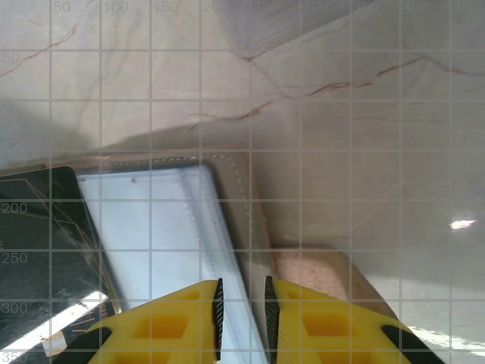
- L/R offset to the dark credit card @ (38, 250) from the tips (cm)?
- 8.0 centimeters to the left
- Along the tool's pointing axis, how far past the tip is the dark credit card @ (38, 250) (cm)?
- About 2.4 centimeters
